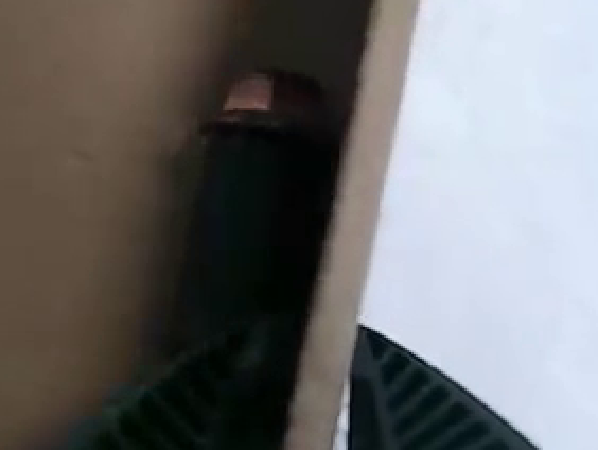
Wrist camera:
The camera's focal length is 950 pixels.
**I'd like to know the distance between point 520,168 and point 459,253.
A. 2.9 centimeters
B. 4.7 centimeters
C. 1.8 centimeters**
C

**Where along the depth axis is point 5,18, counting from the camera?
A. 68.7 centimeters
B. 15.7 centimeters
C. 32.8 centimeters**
B

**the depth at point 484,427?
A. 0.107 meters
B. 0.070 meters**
A

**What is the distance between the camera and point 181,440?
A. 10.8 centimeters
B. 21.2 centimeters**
A

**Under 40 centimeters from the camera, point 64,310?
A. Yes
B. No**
A

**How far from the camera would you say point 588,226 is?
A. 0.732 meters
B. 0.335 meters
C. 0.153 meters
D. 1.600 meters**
C

